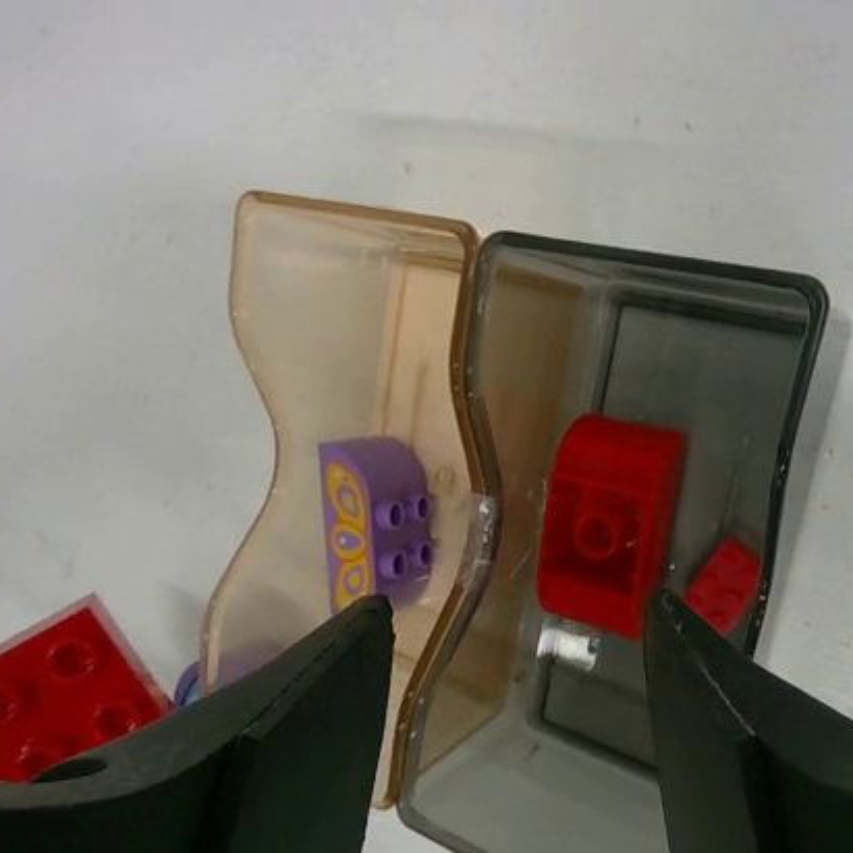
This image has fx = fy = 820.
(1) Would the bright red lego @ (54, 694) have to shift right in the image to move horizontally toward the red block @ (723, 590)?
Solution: yes
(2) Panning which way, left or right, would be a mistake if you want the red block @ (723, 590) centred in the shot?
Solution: left
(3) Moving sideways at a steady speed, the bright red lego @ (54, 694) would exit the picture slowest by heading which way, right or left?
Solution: right
